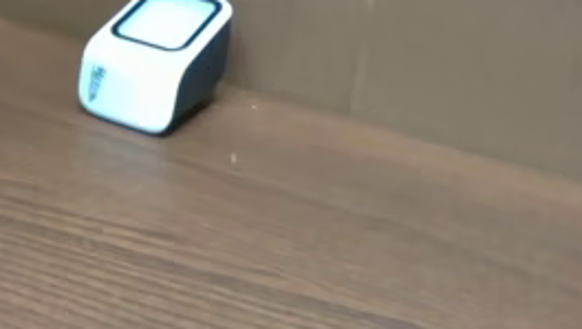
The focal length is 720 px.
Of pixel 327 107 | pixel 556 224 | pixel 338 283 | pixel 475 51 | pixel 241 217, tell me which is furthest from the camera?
pixel 327 107

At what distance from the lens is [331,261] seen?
1.508ft

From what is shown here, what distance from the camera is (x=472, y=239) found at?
0.51 meters

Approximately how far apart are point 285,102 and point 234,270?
0.885 ft

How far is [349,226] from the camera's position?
0.50 meters

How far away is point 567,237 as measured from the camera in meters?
0.53

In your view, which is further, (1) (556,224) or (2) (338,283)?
(1) (556,224)

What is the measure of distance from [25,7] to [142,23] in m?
0.26

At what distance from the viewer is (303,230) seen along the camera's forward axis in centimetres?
48.6

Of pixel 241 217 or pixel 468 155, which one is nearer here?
pixel 241 217

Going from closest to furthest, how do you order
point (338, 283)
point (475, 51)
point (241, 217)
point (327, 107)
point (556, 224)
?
point (338, 283)
point (241, 217)
point (556, 224)
point (475, 51)
point (327, 107)

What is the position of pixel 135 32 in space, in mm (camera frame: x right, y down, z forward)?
(-128, -109, 581)

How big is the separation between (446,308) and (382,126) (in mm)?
255

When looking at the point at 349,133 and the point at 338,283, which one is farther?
the point at 349,133

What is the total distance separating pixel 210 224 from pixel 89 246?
0.267ft

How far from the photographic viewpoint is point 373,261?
0.47 meters

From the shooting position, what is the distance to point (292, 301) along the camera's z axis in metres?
0.42

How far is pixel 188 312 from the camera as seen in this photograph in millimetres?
396

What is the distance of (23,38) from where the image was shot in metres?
0.72

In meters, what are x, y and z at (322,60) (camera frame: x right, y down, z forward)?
(0.029, -0.096, 0.658)

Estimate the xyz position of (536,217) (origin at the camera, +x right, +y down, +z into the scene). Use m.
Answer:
(0.186, 0.039, 0.551)

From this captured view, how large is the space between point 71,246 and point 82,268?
0.02m

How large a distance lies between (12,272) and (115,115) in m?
0.20
